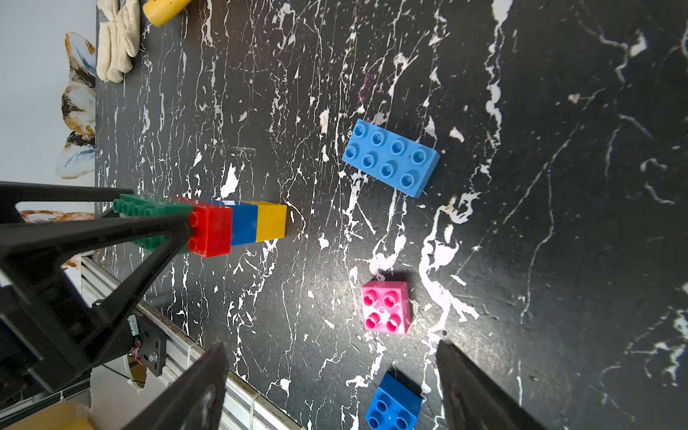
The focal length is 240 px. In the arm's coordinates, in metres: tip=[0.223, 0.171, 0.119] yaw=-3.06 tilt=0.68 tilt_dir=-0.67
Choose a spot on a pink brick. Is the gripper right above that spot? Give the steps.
Pink brick: pixel (385, 307)
Where the gripper would land: (400, 292)
Error right in the picture: about -0.010 m
Error up in the picture: about -0.011 m
Picture right, in the arm's axes = (cos(yaw), sin(yaw)) = (cos(-3.06), sin(-3.06)) = (-0.997, -0.082)
Picture up, in the arm's axes = (-sin(yaw), cos(yaw)) = (0.082, -0.997)
Move = error right * picture right + error up * picture up = -0.010 * (-0.997, -0.082) + (-0.011) * (0.082, -0.997) = (0.009, 0.012) m
New position = tip + move = (0.223, 0.171) + (0.009, 0.012) = (0.232, 0.183) m
Distance to move = sqrt(0.009^2 + 0.012^2) = 0.015 m
Lined up (within 0.02 m)? 0.015 < 0.02, so yes
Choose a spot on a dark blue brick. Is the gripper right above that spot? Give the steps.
Dark blue brick: pixel (393, 405)
Where the gripper would land: (400, 292)
Error right in the picture: about -0.004 m
Error up in the picture: about -0.079 m
Picture right, in the arm's axes = (cos(yaw), sin(yaw)) = (cos(-3.06), sin(-3.06)) = (-0.997, -0.082)
Picture up, in the arm's axes = (-sin(yaw), cos(yaw)) = (0.082, -0.997)
Move = error right * picture right + error up * picture up = -0.004 * (-0.997, -0.082) + (-0.079) * (0.082, -0.997) = (-0.002, 0.079) m
New position = tip + move = (0.223, 0.171) + (-0.002, 0.079) = (0.221, 0.250) m
Distance to move = sqrt((-0.002)^2 + 0.079^2) = 0.079 m
Lined up (within 0.02 m)? 0.079 >= 0.02, so no
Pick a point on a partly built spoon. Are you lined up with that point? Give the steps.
Partly built spoon: pixel (238, 224)
Where the gripper would land: (400, 292)
Error right in the picture: about -0.118 m
Error up in the picture: about 0.044 m
Picture right, in the arm's axes = (cos(yaw), sin(yaw)) = (cos(-3.06), sin(-3.06)) = (-0.997, -0.082)
Picture up, in the arm's axes = (-sin(yaw), cos(yaw)) = (0.082, -0.997)
Move = error right * picture right + error up * picture up = -0.118 * (-0.997, -0.082) + 0.044 * (0.082, -0.997) = (0.121, -0.034) m
New position = tip + move = (0.223, 0.171) + (0.121, -0.034) = (0.344, 0.137) m
Distance to move = sqrt(0.121^2 + (-0.034)^2) = 0.126 m
Lined up (within 0.02 m)? 0.126 >= 0.02, so no
